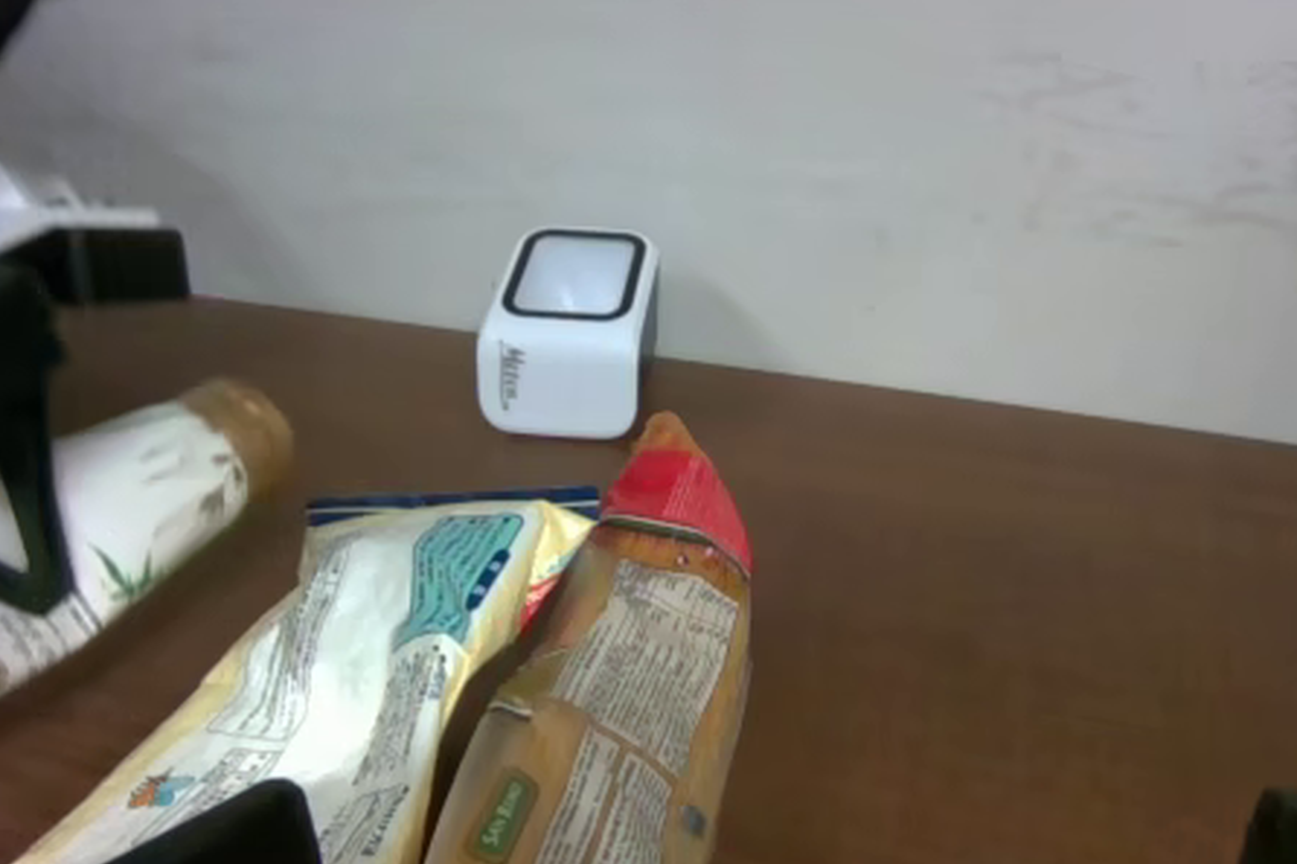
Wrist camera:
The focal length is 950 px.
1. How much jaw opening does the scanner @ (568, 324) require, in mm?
94 mm
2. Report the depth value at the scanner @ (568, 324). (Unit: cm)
52.9 cm
